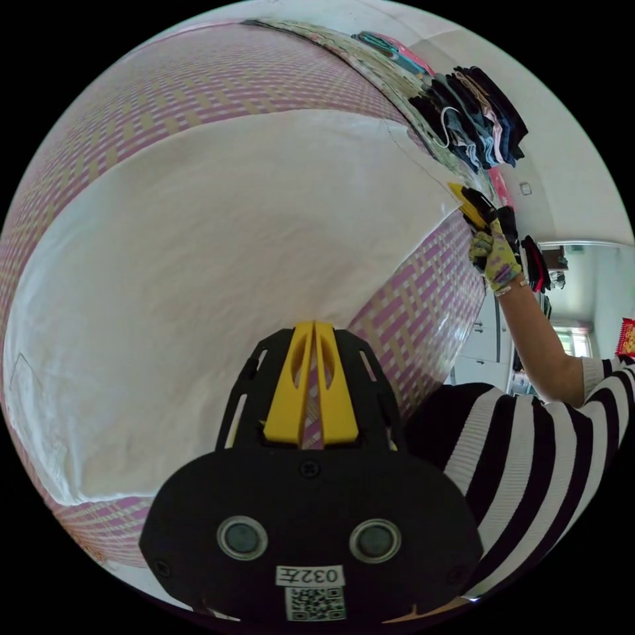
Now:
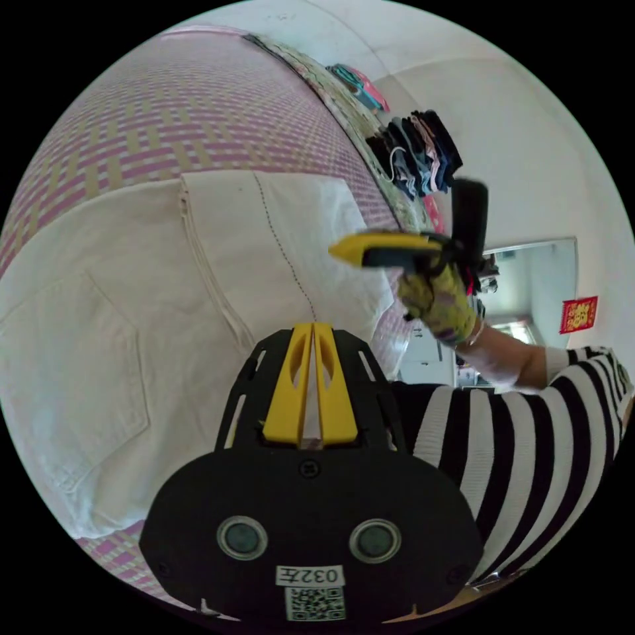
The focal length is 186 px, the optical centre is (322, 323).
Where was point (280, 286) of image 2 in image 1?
[239, 312]
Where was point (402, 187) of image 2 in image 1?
[462, 155]
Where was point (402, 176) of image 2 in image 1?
[459, 142]
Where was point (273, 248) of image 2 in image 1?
[231, 256]
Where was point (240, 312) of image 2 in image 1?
[182, 354]
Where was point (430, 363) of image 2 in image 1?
[486, 362]
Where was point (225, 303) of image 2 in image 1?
[165, 344]
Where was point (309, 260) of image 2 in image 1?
[295, 264]
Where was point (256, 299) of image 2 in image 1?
[202, 335]
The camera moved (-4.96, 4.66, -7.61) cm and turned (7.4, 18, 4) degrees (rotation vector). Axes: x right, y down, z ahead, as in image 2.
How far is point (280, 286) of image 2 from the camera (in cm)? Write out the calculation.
Same point in image 1: (239, 312)
Lens distortion: small
Corrected for the turn = (239, 312) rotated by (-7.4, -18, -4) degrees = (154, 346)
Disparity in x = 154 - 280 = -126 px
Pixels from centre = 154 - 322 = -168 px
Depth = (focal length * move right - pixels from centre * move ahead) / disparity = (186 * (-4.96) - (-168) * (-7.61)) / (-126) = (-922.56 - 1278.48) / (-126) = -2201.04 / (-126) = 17.5 cm
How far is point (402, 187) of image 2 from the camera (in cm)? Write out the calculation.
Same point in image 1: (462, 155)
Lens distortion: too large to triangulate
Depth by eye ≈ 58.7 cm
